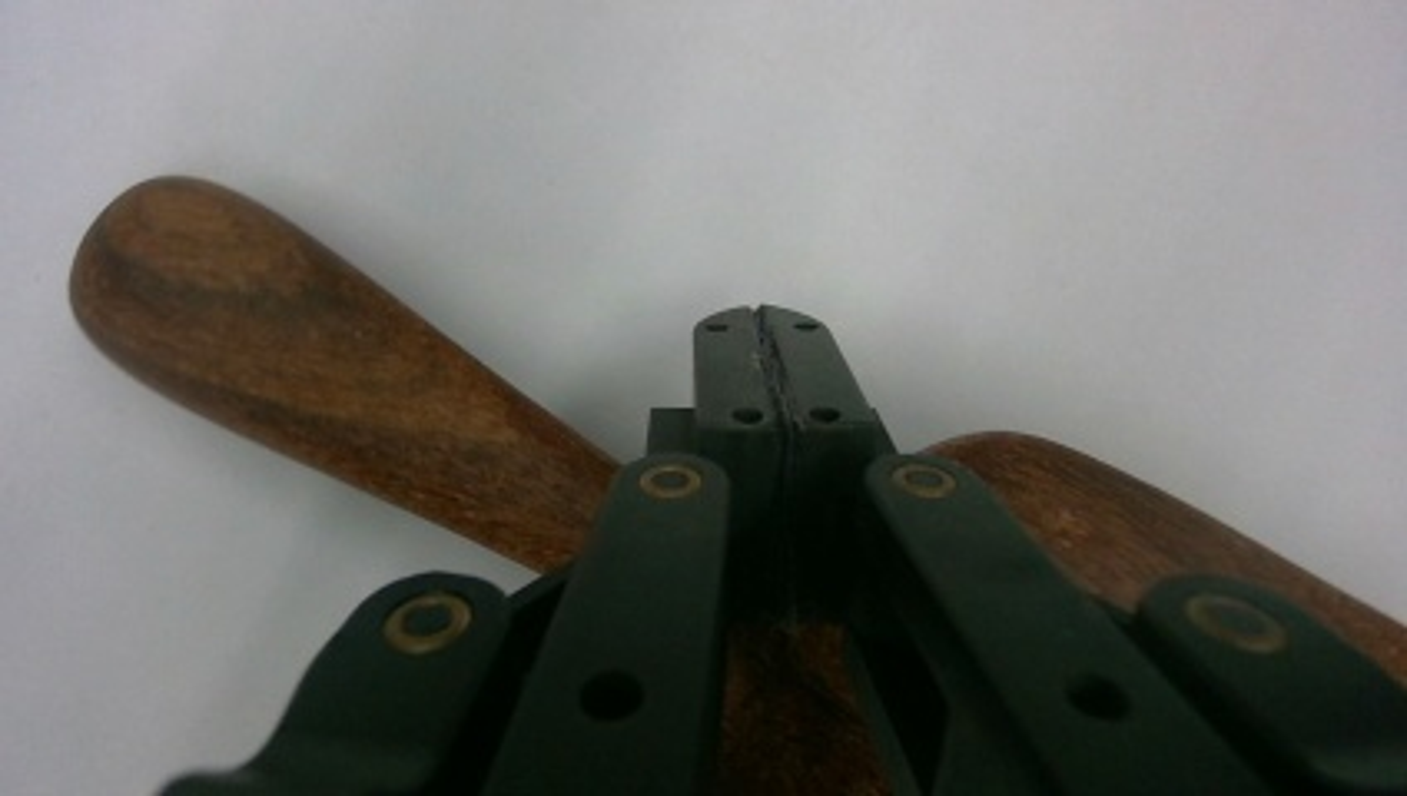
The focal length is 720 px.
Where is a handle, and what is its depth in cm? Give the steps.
Position in the image: (220, 306)
Edges: (296, 455), (387, 293)
Size in the image = √((387 − 296)² + (455 − 293)²) = 186 px
Real size ≈ 2.4 cm
Depth = focal length × real size ÷ size in the image = 720 × 2.4 ÷ 186 = 9.3 cm
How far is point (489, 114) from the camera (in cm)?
11.7
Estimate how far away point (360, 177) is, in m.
0.115
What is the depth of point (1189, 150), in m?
0.130
